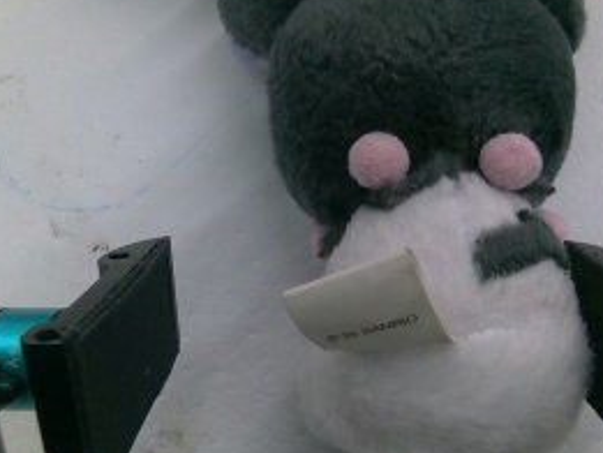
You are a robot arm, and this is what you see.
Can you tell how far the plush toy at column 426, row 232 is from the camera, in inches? 3.1 in
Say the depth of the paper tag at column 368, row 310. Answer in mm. 65 mm
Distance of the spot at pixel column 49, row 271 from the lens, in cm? 14.0 cm
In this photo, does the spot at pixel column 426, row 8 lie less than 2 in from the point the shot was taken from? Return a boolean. false
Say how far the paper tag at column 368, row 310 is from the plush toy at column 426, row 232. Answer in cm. 2.0 cm
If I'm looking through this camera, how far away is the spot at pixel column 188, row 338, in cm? 13.0 cm
